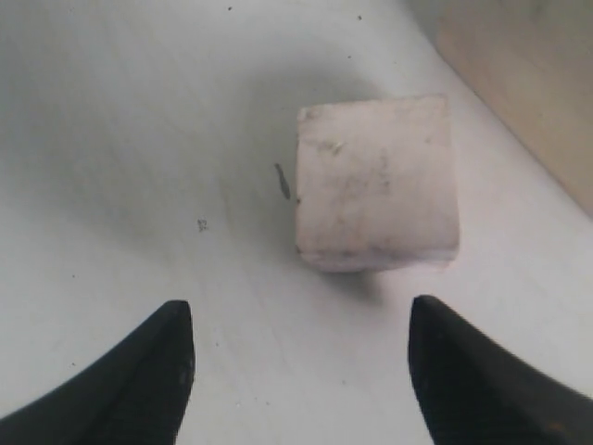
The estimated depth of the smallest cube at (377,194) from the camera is 11.1 centimetres.
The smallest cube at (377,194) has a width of 3.8 centimetres.
